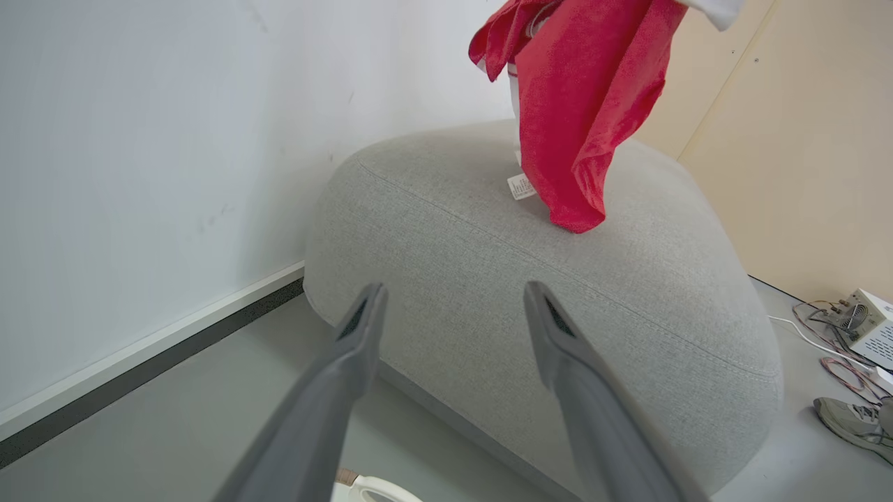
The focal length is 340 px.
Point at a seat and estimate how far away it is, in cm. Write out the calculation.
Location: (489, 278)
Endpoints: (363, 150), (765, 440)
Apparent size = √((765 - 363)² + (440 - 150)²) = 496 px
Actual size ≈ 51.8 cm
Depth = focal length × actual size / apparent size = 340 × 51.8 / 496 = 35.5 cm
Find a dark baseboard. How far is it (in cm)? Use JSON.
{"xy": [144, 373], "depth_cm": 42.0}
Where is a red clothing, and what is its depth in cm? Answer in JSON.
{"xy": [586, 118], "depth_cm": 28.9}
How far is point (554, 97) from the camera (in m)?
0.29
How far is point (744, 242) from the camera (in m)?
1.33
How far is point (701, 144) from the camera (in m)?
1.25
